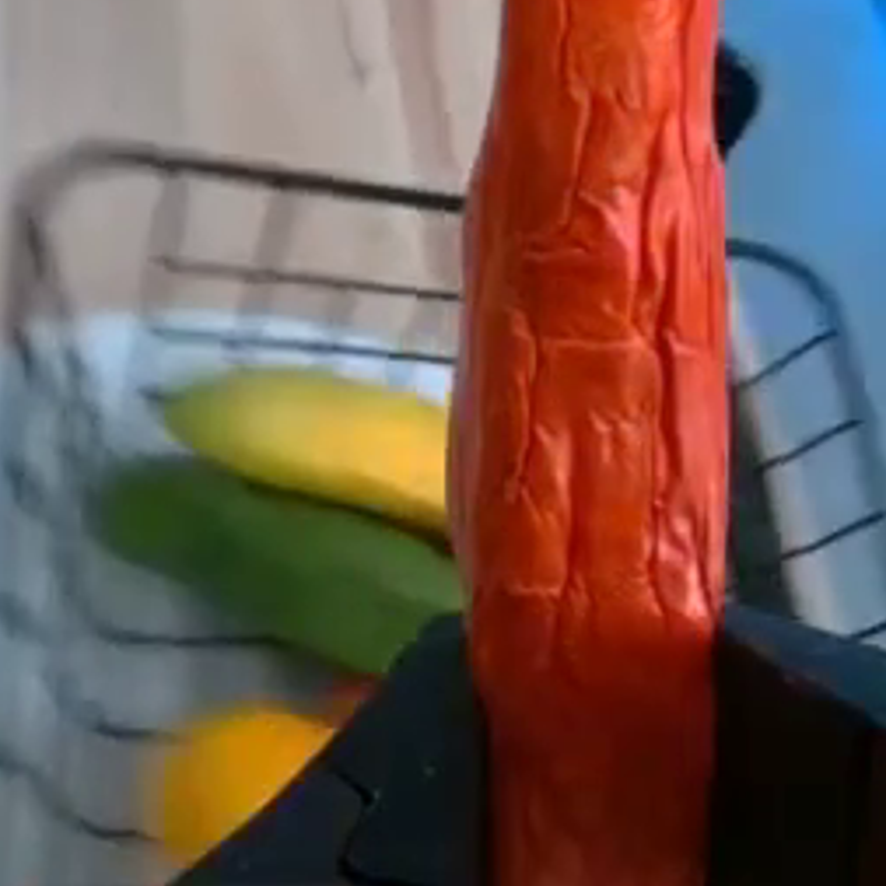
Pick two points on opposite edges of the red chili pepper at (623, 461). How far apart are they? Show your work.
Physical size ≈ 2.1 cm
Edge pixels: (453, 462), (726, 461)
Size in pixels = √((726 − 453)² + (462 − 461)²) = 273 px
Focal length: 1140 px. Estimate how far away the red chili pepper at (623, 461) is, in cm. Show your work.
Distance = focal length × physical size ÷ size in pixels = 1140 × 2.1 ÷ 273 = 8.8 cm
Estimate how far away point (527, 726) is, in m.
0.09
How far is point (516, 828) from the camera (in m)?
0.09
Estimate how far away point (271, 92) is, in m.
0.46
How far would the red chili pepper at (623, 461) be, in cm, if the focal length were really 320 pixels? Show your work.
Distance = focal length × physical size ÷ size in pixels = 320 × 2.1 ÷ 273 = 2.5 cm
